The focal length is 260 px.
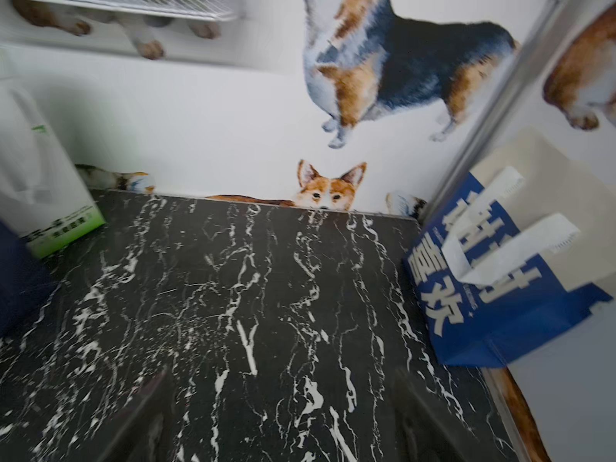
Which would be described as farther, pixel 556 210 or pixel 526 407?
pixel 526 407

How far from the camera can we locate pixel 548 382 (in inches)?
14.85

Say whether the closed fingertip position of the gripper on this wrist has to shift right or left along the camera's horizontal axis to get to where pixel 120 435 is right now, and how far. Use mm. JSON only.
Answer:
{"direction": "left", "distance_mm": 42}

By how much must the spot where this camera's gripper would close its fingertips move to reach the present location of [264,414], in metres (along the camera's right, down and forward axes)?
(-0.048, 0.165, 0.226)

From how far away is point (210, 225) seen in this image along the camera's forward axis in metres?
0.505

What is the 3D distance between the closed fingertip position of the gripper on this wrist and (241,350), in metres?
0.304

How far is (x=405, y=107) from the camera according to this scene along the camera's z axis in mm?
479

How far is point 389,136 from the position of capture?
1.679 feet

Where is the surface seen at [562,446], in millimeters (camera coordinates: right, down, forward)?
(320, 254, 354)

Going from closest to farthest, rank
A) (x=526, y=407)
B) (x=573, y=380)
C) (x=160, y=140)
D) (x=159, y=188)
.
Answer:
(x=573, y=380) → (x=526, y=407) → (x=160, y=140) → (x=159, y=188)

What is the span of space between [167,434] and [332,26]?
47.5 cm

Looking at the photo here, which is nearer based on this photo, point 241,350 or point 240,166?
point 241,350

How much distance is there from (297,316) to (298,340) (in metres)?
0.037

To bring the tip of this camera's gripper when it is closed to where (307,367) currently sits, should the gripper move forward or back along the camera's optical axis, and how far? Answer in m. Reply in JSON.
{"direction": "forward", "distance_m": 0.271}

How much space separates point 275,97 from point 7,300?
48.0cm

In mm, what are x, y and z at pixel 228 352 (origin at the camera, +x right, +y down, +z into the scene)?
(-114, 162, 358)

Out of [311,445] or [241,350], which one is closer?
[311,445]

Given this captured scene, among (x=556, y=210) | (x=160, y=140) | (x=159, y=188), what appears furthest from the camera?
(x=159, y=188)

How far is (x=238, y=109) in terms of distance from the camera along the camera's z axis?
462 mm

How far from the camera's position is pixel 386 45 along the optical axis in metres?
0.415

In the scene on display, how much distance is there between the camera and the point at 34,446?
25.7 centimetres

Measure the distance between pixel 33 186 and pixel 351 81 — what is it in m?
0.505

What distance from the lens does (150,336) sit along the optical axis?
352mm

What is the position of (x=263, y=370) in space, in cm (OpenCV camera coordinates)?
(-6.4, 18.1, 35.2)

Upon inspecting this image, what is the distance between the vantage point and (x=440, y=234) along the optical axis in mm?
429

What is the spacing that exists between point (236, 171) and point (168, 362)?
0.356 m

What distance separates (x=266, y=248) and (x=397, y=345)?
0.269 metres
